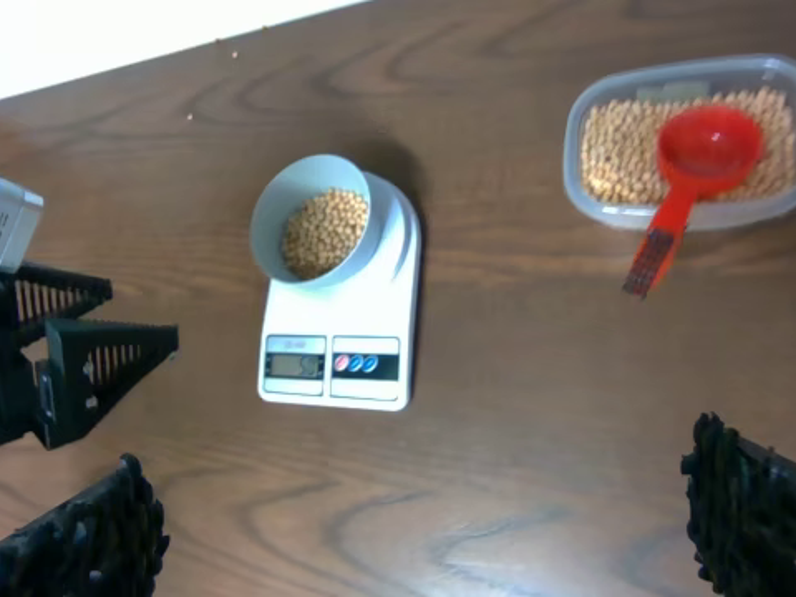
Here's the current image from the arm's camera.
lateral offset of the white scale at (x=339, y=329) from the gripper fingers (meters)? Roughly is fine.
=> left 0.06 meters
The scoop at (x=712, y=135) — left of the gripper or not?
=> no
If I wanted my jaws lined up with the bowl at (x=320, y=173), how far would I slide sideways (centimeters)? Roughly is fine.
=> left 8 centimeters
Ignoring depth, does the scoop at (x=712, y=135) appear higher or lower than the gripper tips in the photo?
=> higher
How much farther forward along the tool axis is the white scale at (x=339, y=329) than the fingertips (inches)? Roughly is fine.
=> 14 inches
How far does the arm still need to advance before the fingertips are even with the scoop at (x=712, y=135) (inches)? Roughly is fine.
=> 13 inches
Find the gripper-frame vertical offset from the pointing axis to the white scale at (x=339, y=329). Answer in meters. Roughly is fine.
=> down 0.16 meters
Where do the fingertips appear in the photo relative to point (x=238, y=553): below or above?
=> above
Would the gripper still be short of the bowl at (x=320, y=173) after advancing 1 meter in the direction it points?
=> no
